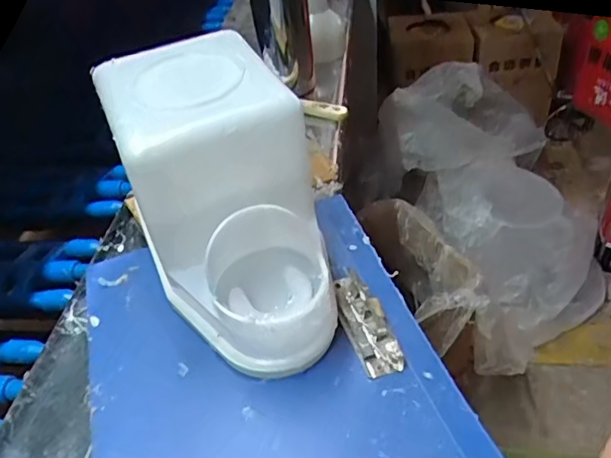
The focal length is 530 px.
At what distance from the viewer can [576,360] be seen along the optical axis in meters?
1.271

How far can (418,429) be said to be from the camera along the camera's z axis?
36.3 centimetres

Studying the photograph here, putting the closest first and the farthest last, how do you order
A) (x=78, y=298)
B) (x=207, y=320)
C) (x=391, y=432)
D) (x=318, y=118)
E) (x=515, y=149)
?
(x=391, y=432) < (x=207, y=320) < (x=78, y=298) < (x=318, y=118) < (x=515, y=149)

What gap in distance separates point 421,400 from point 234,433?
0.134 m

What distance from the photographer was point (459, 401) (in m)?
0.379

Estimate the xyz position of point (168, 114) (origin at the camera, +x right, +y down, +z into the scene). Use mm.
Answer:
(-96, -81, 374)

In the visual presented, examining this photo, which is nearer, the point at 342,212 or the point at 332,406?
the point at 332,406

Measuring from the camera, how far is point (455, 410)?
0.375m

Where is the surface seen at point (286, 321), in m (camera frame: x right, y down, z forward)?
(-0.013, 0.064, 0.368)

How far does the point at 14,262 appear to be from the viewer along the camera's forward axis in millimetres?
576

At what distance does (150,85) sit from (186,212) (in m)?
0.104

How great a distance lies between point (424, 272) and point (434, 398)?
2.330ft

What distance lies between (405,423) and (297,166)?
0.670ft

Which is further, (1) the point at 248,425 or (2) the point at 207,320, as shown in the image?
(2) the point at 207,320

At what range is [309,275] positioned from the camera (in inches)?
16.13

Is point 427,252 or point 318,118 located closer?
point 318,118

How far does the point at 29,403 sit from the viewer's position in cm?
41.1

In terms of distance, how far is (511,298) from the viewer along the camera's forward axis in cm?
125.4

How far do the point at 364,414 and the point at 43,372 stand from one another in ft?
0.858

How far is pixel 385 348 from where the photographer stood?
0.409 meters

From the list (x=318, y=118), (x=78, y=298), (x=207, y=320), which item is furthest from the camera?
(x=318, y=118)

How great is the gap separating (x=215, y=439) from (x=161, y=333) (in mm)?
107

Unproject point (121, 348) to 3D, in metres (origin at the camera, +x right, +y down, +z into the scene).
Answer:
(-0.151, 0.098, 0.436)
